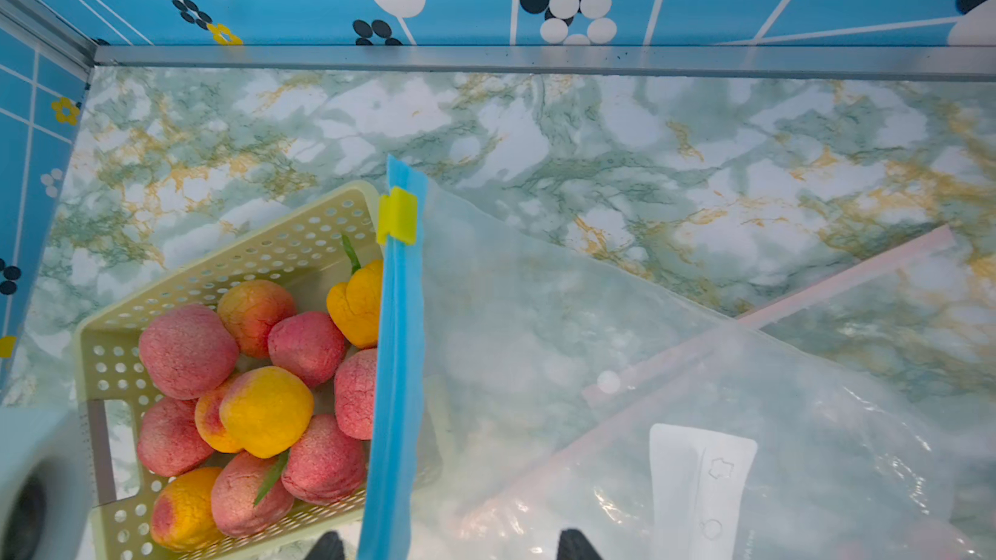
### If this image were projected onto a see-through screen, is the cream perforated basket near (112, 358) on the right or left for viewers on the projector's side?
left

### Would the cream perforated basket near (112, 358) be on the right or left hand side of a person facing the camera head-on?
right

